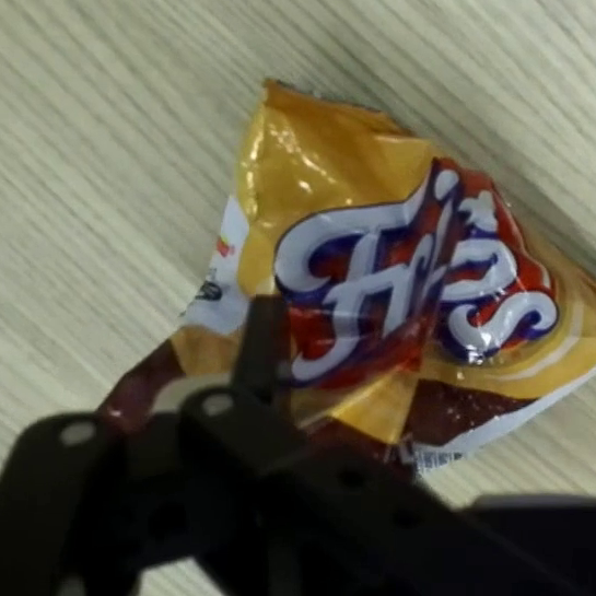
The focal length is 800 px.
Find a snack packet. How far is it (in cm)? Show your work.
Location: (453, 325)
Edge pixels: (213, 251), (535, 414)
Size in pixels = sqrt((535 - 213)**2 + (414 - 251)**2) = 361 px
True size ~ 8.2 cm
Distance from the camera = focal length * true size / size in pixels = 800 * 8.2 / 361 = 18.2 cm
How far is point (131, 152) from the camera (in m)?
0.206
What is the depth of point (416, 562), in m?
0.078
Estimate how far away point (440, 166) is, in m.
0.169
